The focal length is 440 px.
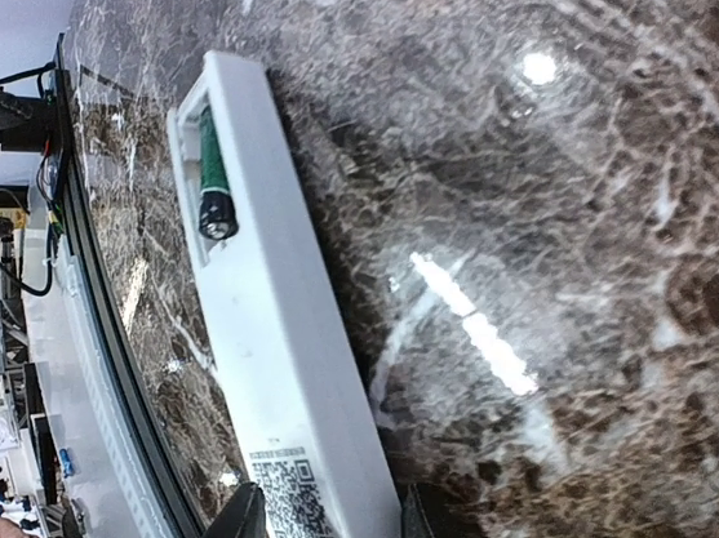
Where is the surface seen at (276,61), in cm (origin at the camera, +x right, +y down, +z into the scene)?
(-2.5, -6.6, 12.7)

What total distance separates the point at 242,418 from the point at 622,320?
0.296 ft

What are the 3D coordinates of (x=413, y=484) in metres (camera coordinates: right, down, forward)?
(0.012, 0.047, 0.089)

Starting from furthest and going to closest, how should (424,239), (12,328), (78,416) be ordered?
(12,328) → (78,416) → (424,239)

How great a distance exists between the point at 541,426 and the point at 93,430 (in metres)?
0.36

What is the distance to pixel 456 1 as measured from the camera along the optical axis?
0.09 m

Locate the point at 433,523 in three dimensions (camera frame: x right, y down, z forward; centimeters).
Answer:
(1.5, 4.8, 7.4)

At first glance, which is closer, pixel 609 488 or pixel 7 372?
pixel 609 488

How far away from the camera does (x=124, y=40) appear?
0.783ft

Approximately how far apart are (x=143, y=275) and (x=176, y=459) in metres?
0.10

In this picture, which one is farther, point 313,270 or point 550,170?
point 313,270

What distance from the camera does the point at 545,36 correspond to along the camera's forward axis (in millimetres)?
73

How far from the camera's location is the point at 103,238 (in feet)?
0.85

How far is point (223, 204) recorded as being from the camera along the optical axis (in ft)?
0.35

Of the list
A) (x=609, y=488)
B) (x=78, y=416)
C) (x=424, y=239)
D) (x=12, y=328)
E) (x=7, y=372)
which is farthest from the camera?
(x=12, y=328)

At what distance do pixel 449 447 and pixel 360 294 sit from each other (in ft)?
0.14

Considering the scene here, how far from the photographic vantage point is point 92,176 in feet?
0.93

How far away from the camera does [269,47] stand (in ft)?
0.43

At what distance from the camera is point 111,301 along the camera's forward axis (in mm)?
249

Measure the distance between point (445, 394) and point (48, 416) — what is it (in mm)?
713

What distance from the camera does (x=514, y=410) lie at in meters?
0.08

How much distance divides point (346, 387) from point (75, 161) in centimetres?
36.2

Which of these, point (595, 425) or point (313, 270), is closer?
point (595, 425)
